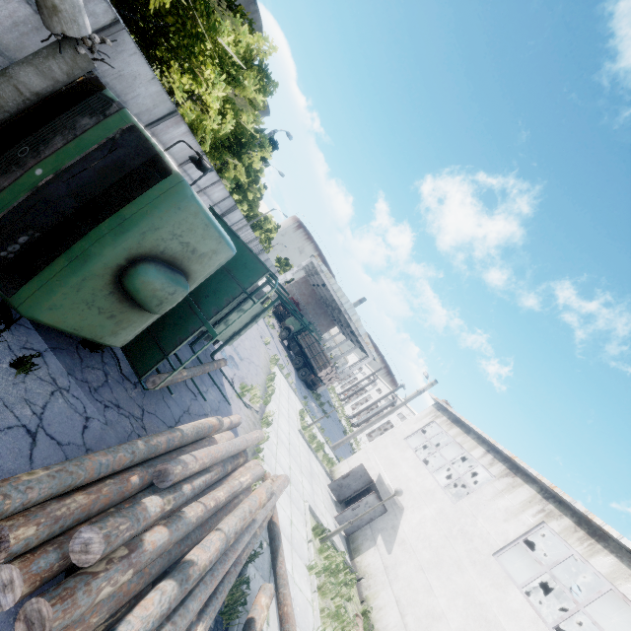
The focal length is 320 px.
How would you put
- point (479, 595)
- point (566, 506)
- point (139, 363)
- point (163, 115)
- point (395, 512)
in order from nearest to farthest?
point (139, 363)
point (163, 115)
point (479, 595)
point (566, 506)
point (395, 512)

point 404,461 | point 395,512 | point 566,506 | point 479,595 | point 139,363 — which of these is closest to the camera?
point 139,363

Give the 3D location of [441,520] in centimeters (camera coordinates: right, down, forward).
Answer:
(505, 822, 1267)

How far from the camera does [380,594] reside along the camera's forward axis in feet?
37.4

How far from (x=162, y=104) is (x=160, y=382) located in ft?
21.9

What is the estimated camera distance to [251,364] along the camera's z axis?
55.3 feet

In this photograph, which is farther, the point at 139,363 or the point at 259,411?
the point at 259,411

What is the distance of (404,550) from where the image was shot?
12359 millimetres

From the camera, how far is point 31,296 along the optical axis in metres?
4.13

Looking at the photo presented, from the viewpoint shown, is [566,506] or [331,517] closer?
[566,506]

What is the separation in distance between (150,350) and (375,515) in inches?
521

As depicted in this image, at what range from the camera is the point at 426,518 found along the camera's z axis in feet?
43.0

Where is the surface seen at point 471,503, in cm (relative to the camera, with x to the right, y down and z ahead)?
(624, 750, 1260)

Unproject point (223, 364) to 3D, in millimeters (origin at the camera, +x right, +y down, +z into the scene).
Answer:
(-3310, 1752, 11328)

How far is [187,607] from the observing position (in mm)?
3746

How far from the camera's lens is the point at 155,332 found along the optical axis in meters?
6.36

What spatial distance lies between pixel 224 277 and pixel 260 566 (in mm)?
6445

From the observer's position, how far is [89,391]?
17.5ft

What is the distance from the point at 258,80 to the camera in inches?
470

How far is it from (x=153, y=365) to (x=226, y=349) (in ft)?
26.2

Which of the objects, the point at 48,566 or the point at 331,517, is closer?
the point at 48,566

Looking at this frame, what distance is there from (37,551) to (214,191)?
14673 mm

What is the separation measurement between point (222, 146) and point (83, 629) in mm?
19327
